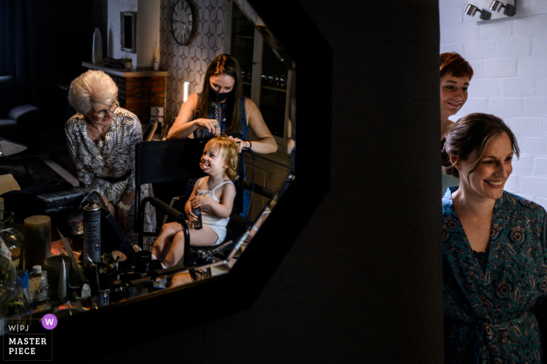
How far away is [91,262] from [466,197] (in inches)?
34.3

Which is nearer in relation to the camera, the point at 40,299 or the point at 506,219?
the point at 40,299

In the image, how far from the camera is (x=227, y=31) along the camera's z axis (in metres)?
0.88

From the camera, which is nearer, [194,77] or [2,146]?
[194,77]

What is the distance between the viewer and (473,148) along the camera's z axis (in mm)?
1102

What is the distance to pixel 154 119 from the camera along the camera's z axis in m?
1.19

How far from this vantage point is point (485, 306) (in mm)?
1035

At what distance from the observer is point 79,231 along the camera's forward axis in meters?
0.77

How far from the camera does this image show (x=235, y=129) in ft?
2.49

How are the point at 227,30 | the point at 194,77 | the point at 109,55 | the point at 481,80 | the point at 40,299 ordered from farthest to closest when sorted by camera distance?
the point at 109,55 → the point at 481,80 → the point at 194,77 → the point at 227,30 → the point at 40,299

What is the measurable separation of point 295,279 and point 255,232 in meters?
0.12

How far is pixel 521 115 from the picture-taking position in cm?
191

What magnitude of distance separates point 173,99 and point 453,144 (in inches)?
29.5

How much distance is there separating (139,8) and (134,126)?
105 cm

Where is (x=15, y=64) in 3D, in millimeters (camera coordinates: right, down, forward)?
(-2410, -1097, 4254)

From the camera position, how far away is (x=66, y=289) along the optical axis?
0.62 metres

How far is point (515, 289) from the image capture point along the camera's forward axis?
1052 millimetres

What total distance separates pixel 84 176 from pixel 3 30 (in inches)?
145

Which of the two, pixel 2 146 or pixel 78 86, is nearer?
pixel 78 86

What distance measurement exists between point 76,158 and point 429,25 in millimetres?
933

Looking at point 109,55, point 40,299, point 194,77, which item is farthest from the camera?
point 109,55

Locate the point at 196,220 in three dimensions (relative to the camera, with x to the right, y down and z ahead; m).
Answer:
(-0.13, 0.07, 0.77)

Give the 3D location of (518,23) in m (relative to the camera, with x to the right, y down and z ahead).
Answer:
(1.01, -0.65, 1.87)
